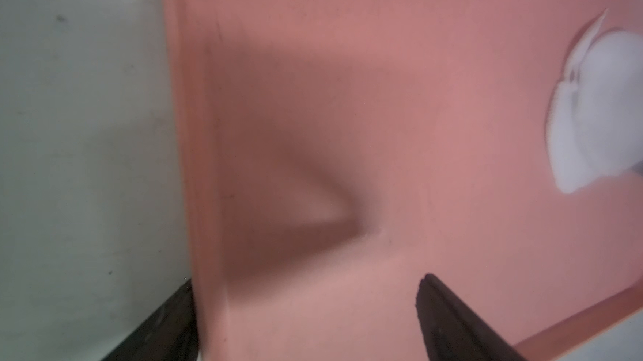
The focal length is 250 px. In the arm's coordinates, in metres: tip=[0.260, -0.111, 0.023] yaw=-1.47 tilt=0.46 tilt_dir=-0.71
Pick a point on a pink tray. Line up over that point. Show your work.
Pink tray: at (366, 55)
Going straight down, the gripper lands at: (305, 264)
Error right in the picture ≈ 0.028 m
Error up in the picture ≈ 0.085 m
Picture right, in the arm's axes = (cos(yaw), sin(yaw)) = (cos(-1.47), sin(-1.47)) = (0.101, -0.995)
Picture up, in the arm's axes = (-sin(yaw), cos(yaw)) = (0.995, 0.101)
Move = error right * picture right + error up * picture up = 0.028 * (0.101, -0.995) + 0.085 * (0.995, 0.101) = (0.087, -0.019) m
Target = tip + move = (0.260, -0.111) + (0.087, -0.019) = (0.347, -0.130) m
Distance to move = sqrt(0.087^2 + (-0.019)^2) = 0.089 m
Lined up before the move (within 0.02 m)? 0.089 >= 0.02, so no
